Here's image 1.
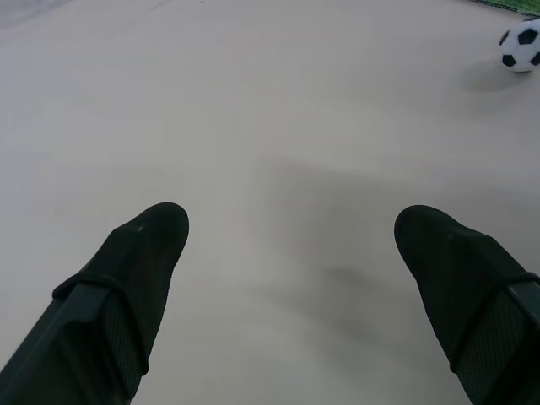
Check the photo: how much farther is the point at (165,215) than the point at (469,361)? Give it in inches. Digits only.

0.8

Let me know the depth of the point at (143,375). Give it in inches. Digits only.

2.8

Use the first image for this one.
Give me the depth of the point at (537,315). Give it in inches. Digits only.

2.2

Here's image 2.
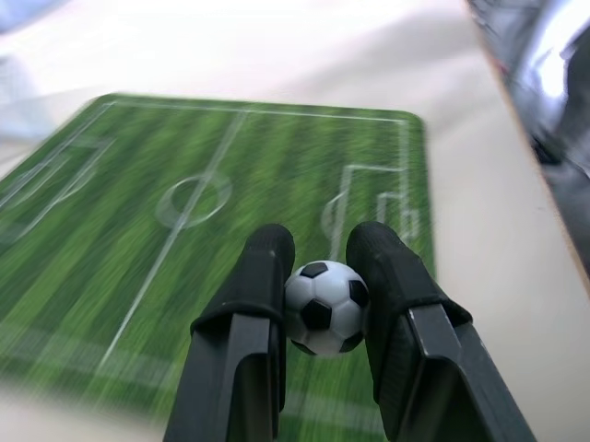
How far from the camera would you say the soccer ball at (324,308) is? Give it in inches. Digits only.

3.1

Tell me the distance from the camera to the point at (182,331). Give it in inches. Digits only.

5.5

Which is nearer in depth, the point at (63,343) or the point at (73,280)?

point at (63,343)

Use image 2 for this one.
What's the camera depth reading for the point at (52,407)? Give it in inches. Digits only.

4.9

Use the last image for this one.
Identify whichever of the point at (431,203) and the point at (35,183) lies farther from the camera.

point at (35,183)

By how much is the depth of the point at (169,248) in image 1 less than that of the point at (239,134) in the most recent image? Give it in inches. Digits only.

5.7

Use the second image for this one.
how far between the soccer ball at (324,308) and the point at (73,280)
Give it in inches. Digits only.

5.4

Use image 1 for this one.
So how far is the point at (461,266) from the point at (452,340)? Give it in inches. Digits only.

0.6

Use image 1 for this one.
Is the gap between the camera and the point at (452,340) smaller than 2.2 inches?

No

